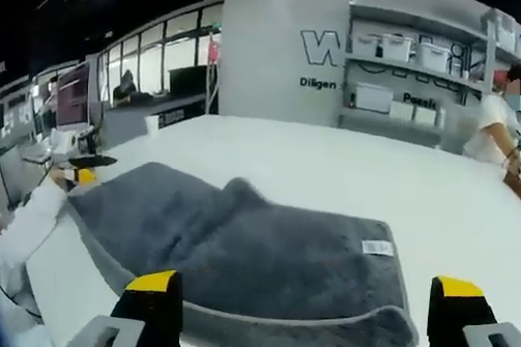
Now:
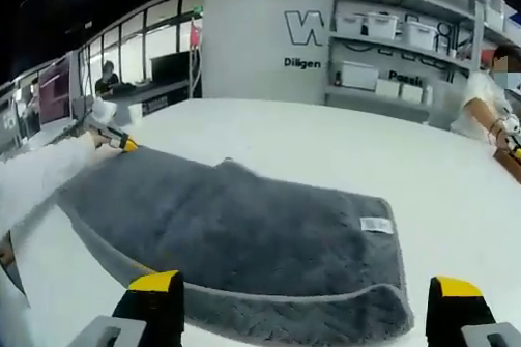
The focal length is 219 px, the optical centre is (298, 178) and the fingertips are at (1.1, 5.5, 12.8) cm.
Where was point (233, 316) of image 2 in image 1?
[246, 339]
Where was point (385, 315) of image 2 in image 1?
[392, 336]
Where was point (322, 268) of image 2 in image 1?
[328, 291]
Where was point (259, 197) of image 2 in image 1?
[263, 219]
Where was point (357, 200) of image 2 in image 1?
[358, 223]
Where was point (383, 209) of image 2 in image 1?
[383, 232]
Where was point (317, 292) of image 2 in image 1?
[325, 315]
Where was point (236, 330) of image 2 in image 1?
out of view
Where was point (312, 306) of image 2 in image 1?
[321, 329]
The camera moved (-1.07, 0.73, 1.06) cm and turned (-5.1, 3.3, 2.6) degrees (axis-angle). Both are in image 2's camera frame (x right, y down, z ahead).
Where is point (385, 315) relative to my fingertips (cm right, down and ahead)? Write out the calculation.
Match in image 1: (392, 336)
Lens distortion: too large to triangulate
Depth ≈ 18.2 cm
Right of the camera ≈ 9.0 cm
Down from the camera ≈ 14.1 cm
Offset = (right, down, depth) - fingertips = (9.0, 14.1, 18.2) - (1.1, 5.5, 12.8) = (7.9, 8.6, 5.4) cm
Is that point where the fingertips would close? no
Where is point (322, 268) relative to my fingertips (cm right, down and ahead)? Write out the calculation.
Match in image 1: (328, 291)
Lens distortion: too large to triangulate
Depth ≈ 24.6 cm
Right of the camera ≈ 2.9 cm
Down from the camera ≈ 10.7 cm
Offset = (right, down, depth) - fingertips = (2.9, 10.7, 24.6) - (1.1, 5.5, 12.8) = (1.8, 5.2, 11.8) cm
Is that point where the fingertips would close? no
